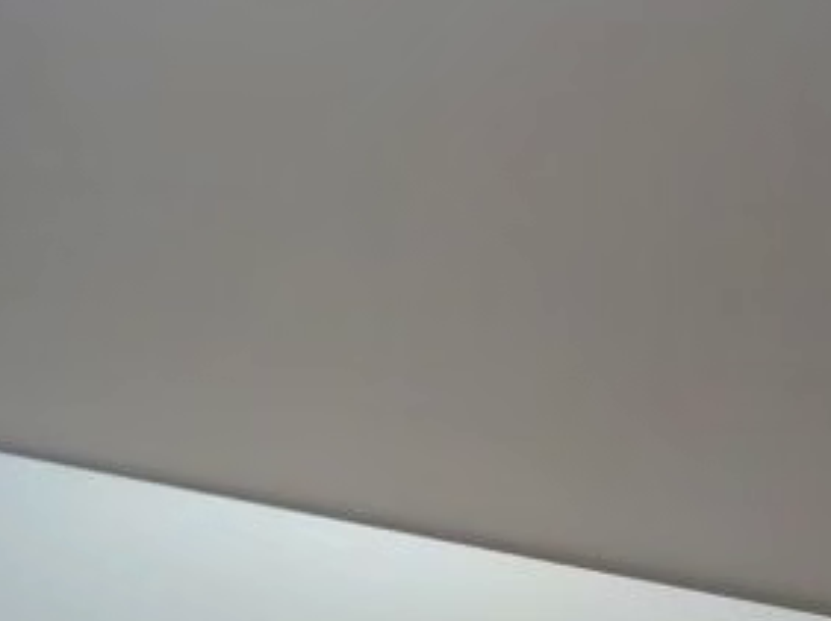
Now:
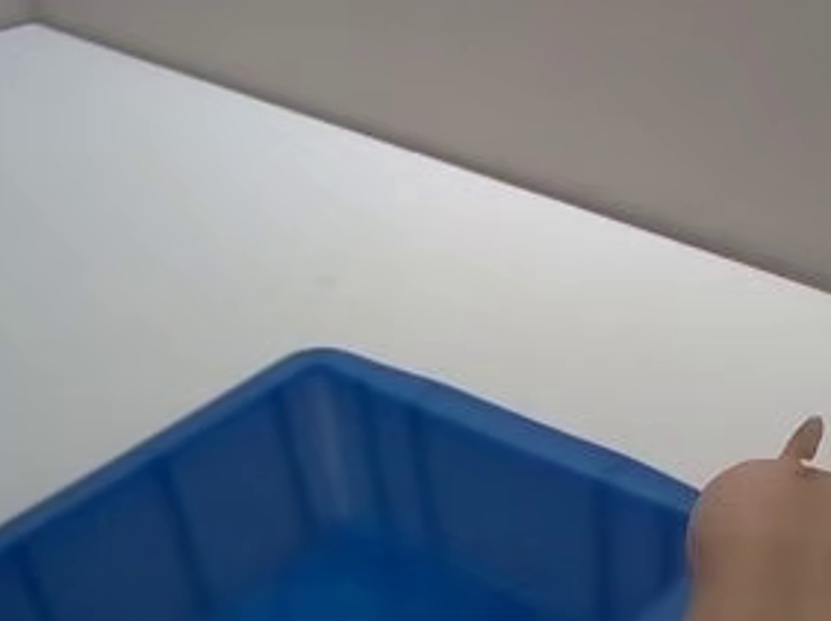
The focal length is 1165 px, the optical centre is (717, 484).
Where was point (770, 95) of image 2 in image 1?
[596, 418]
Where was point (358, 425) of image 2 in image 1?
out of view
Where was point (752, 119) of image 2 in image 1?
[582, 440]
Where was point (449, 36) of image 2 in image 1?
[284, 394]
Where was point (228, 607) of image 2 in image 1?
out of view
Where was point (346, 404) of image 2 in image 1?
out of view
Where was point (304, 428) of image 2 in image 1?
out of view
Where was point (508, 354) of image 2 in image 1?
out of view
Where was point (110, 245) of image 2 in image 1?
out of view
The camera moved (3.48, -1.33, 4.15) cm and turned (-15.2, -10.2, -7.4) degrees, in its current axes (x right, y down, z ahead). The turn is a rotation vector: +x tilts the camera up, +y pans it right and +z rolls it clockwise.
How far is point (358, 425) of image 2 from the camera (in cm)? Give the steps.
Match in image 1: out of view, so can't triangulate
Depth by eye ≈ 39.5 cm
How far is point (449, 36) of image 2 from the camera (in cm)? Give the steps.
Match in image 1: (284, 394)
Lens distortion: small
Without the rotation = (284, 394) rotated by (15.2, 10.2, 7.4) degrees = (524, 37)
Disparity in x = 524 − 449 = 75 px
Pixels from centre = 524 − 717 = -193 px
Depth = (focal length × move right − pixels from centre × move ahead) ÷ disparity = (1165 × 3.48 − (-193) × 4.15) ÷ 75 = (4054.2 − (-800.95)) ÷ 75 = 4855.15 ÷ 75 = 64.7 cm
